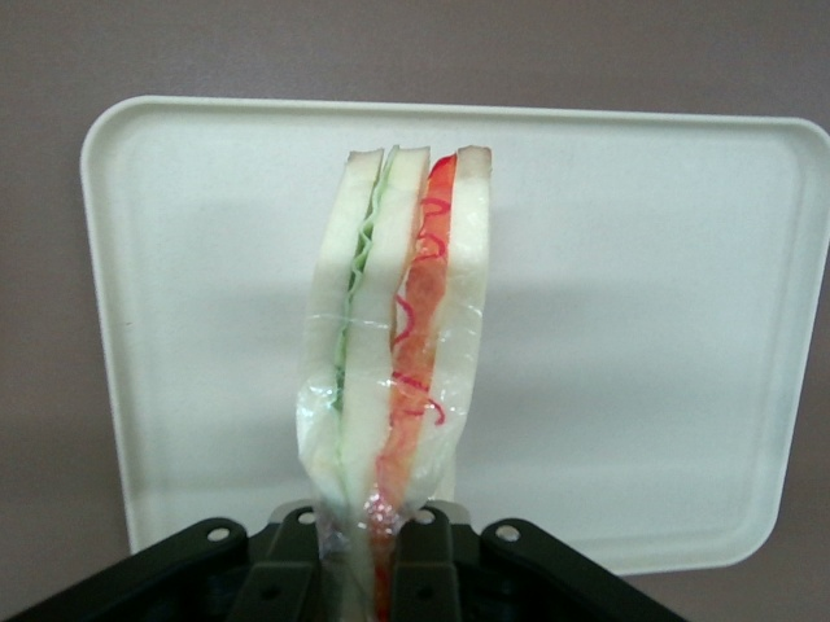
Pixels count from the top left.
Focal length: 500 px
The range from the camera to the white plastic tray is 27.6 centimeters.
